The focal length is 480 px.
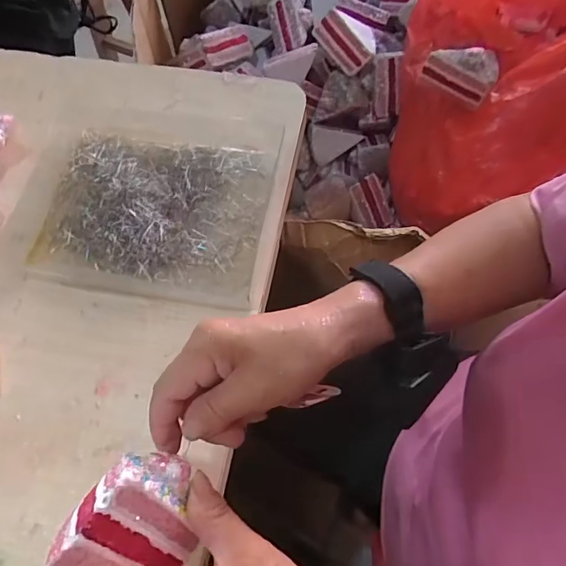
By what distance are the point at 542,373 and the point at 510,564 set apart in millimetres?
102

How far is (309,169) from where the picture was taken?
0.87 meters

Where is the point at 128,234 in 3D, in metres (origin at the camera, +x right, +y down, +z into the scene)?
(-0.130, -0.041, 0.400)

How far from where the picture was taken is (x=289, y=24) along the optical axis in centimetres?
83.7

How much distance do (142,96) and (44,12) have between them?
1.669 ft

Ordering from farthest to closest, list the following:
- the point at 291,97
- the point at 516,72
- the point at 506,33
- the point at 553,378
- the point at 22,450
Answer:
the point at 506,33, the point at 516,72, the point at 291,97, the point at 22,450, the point at 553,378

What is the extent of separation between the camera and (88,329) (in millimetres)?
387

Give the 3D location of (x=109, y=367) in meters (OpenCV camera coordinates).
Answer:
(-0.137, 0.067, 0.375)

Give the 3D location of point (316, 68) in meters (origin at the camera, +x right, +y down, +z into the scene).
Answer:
(0.060, -0.382, 0.848)

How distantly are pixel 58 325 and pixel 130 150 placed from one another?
0.598ft

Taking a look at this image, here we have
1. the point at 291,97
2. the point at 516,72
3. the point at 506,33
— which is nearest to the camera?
the point at 291,97

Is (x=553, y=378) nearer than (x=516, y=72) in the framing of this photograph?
Yes

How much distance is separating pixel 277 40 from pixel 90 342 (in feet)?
2.32

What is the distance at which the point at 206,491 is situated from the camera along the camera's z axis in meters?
0.26

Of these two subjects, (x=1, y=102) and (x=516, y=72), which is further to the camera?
(x=516, y=72)

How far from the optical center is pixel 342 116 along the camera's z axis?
0.85 m

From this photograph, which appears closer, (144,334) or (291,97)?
(144,334)

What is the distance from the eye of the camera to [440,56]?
2.215ft

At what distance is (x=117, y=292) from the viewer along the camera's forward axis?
40.0cm

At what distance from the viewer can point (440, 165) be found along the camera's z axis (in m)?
0.66

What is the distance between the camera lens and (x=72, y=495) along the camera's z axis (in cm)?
32.9

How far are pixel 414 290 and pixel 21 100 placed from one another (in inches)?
18.33

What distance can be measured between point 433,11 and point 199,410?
75.6cm
